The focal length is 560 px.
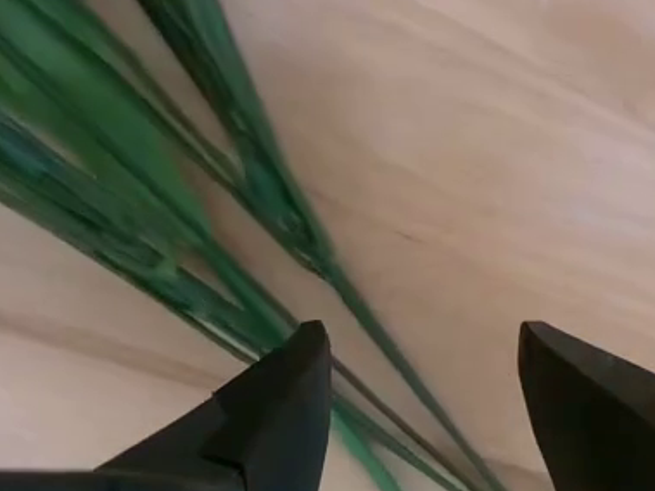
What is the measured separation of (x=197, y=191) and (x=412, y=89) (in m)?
0.05

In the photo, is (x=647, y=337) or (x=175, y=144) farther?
(x=647, y=337)

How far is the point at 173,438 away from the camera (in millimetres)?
64

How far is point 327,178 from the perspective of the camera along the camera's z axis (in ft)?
0.42

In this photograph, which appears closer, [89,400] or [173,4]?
[173,4]

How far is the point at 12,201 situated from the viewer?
12.3 cm

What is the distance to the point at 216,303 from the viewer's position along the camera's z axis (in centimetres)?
13.2

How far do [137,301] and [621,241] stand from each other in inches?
4.71

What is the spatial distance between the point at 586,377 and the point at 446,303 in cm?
6.5

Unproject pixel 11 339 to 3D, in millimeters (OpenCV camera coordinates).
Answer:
(-72, 22, 134)

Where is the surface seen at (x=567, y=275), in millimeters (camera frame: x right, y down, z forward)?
(62, 8, 139)

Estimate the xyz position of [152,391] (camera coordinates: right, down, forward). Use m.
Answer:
(-0.042, 0.036, 0.140)

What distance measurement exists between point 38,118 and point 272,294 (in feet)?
0.20

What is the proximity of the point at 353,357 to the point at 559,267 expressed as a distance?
0.06 m

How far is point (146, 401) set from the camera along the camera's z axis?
0.14 meters

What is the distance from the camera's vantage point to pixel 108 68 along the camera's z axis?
11.7cm

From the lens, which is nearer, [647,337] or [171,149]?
[171,149]

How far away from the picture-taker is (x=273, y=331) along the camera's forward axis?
13.4 cm

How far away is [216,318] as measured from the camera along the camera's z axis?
13.4 centimetres

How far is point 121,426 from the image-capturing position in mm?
142

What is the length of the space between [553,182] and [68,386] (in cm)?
12.6
